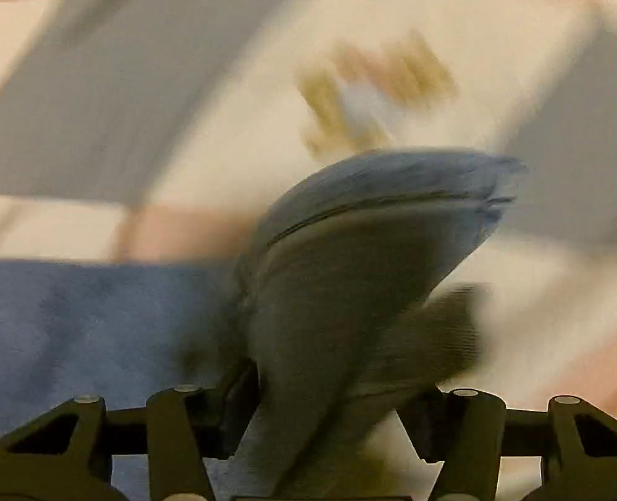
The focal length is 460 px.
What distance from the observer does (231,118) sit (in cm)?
20.5

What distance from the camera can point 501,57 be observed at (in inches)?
7.55

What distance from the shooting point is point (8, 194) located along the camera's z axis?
0.208m

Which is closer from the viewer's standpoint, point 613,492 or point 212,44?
point 613,492

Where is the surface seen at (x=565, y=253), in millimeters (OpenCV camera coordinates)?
(129, 0, 206)

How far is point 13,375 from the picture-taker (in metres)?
0.224

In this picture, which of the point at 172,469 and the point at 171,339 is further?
the point at 171,339

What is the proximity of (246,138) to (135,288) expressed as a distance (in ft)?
0.298

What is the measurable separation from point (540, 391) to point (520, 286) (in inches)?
2.45

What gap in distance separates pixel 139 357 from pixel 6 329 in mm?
85

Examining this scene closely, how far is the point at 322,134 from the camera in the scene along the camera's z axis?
203 millimetres

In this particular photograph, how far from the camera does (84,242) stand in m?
0.212

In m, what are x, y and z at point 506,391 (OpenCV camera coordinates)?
(0.105, 0.074, 0.219)

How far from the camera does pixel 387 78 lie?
19.9 centimetres

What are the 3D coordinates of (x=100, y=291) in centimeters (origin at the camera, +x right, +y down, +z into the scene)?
(-10.6, 2.0, 21.7)

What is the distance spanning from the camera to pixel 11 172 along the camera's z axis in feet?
0.680

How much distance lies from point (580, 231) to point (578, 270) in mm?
20

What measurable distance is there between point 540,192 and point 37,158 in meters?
0.254

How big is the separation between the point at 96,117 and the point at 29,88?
0.050 m

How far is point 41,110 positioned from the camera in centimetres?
20.4

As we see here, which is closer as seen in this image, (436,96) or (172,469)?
(172,469)
